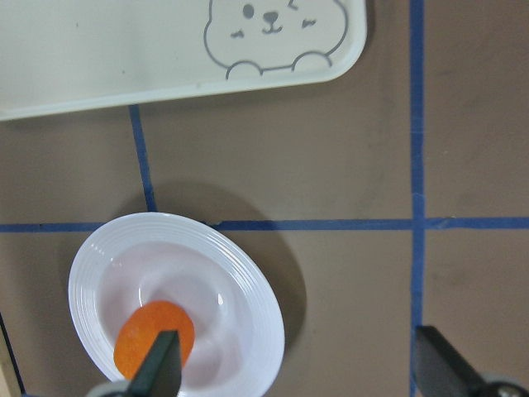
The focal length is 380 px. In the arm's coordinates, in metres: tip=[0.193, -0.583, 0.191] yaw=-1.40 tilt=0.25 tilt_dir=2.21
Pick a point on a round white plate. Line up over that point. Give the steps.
Round white plate: pixel (142, 258)
Going straight down, the gripper lands at: (327, 216)
Gap right in the picture ~ -0.176 m
Gap up in the picture ~ -0.046 m
Picture right, in the arm's axes = (cos(yaw), sin(yaw)) = (cos(-1.40), sin(-1.40)) = (0.170, -0.985)
Picture up, in the arm's axes = (-sin(yaw), cos(yaw)) = (0.985, 0.170)
Move = gap right * picture right + gap up * picture up = -0.176 * (0.170, -0.985) + (-0.046) * (0.985, 0.170) = (-0.075, 0.166) m
Target = tip + move = (0.193, -0.583) + (-0.075, 0.166) = (0.118, -0.417) m
Distance to move = sqrt((-0.075)**2 + 0.166**2) = 0.182 m
Lined up to begin with (within 0.02 m)? 0.182 >= 0.02, so no
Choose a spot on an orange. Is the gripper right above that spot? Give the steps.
Orange: pixel (159, 316)
Going straight down, the gripper lands at: (327, 216)
Gap right in the picture ~ -0.152 m
Gap up in the picture ~ -0.094 m
Picture right, in the arm's axes = (cos(yaw), sin(yaw)) = (cos(-1.40), sin(-1.40)) = (0.170, -0.985)
Picture up, in the arm's axes = (-sin(yaw), cos(yaw)) = (0.985, 0.170)
Move = gap right * picture right + gap up * picture up = -0.152 * (0.170, -0.985) + (-0.094) * (0.985, 0.170) = (-0.118, 0.134) m
Target = tip + move = (0.193, -0.583) + (-0.118, 0.134) = (0.075, -0.449) m
Distance to move = sqrt((-0.118)**2 + 0.134**2) = 0.179 m
Lined up (within 0.02 m)? 0.179 >= 0.02, so no
